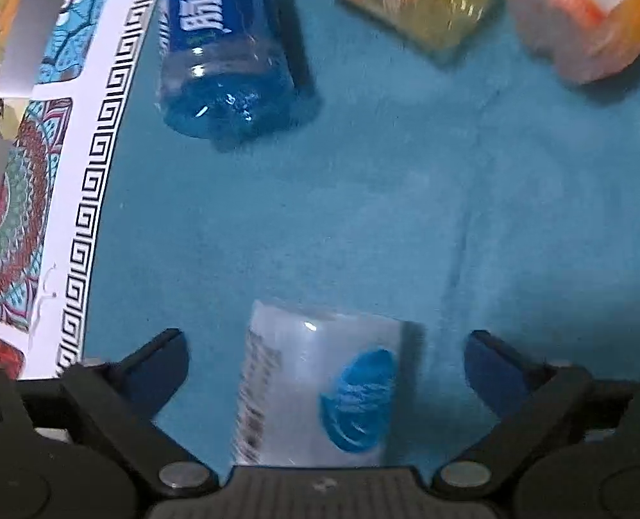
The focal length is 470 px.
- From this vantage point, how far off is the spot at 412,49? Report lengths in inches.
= 8.2
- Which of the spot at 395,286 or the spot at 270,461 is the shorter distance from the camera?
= spot at 270,461
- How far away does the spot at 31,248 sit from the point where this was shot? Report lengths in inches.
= 12.5
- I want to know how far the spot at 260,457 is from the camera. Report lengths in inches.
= 6.3
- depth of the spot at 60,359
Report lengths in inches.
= 11.5
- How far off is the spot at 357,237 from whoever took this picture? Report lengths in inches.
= 8.5
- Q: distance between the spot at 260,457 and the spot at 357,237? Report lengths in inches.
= 4.2
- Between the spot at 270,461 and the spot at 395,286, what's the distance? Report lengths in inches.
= 3.6
